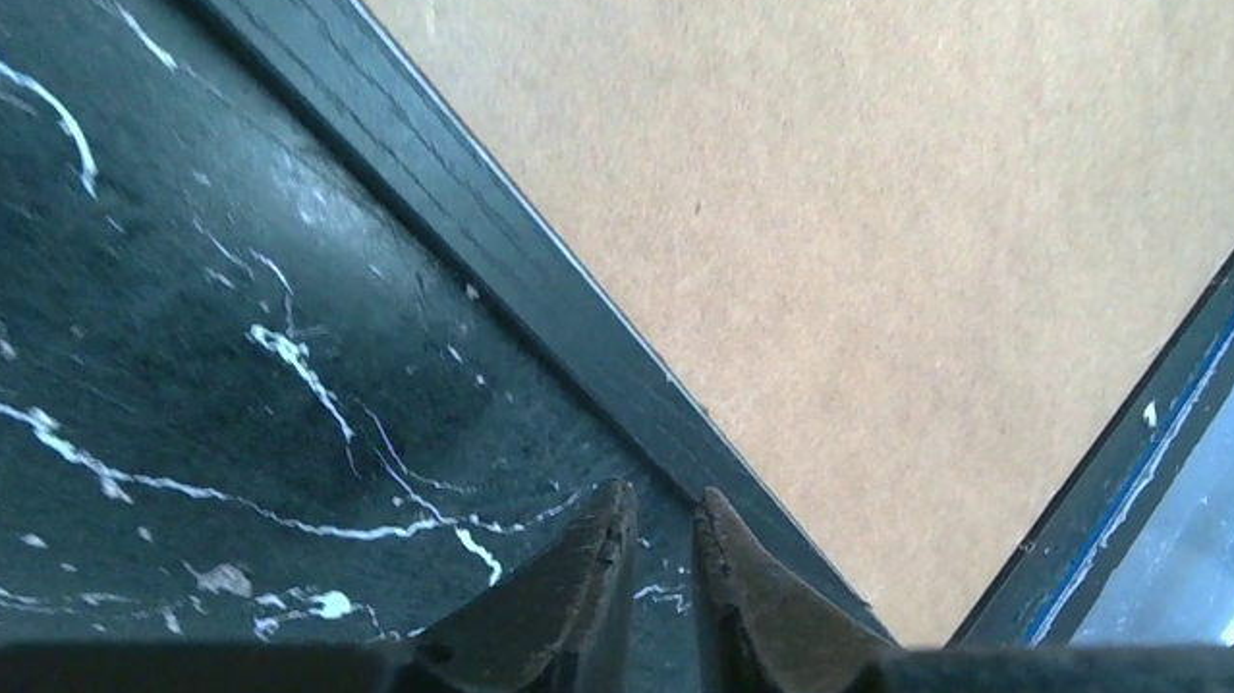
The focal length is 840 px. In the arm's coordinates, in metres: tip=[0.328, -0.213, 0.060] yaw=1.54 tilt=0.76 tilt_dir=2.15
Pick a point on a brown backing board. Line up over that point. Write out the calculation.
Brown backing board: at (900, 155)
Going straight down, the gripper lands at: (538, 407)
Offset right in the picture ≈ 0.098 m
Offset up in the picture ≈ 0.044 m
Picture right, in the arm's axes = (cos(yaw), sin(yaw)) = (cos(1.54), sin(1.54)) = (0.031, 1.000)
Picture up, in the arm's axes = (-sin(yaw), cos(yaw)) = (-1.000, 0.031)
Move = offset right · picture right + offset up · picture up = 0.098 · (0.031, 1.000) + 0.044 · (-1.000, 0.031) = (-0.041, 0.099) m
Goal = tip + move = (0.328, -0.213) + (-0.041, 0.099) = (0.287, -0.114) m
Length of the move = √((-0.041)² + 0.099²) = 0.107 m
Lined up before the move (within 0.02 m)? 0.107 ≥ 0.02, so no
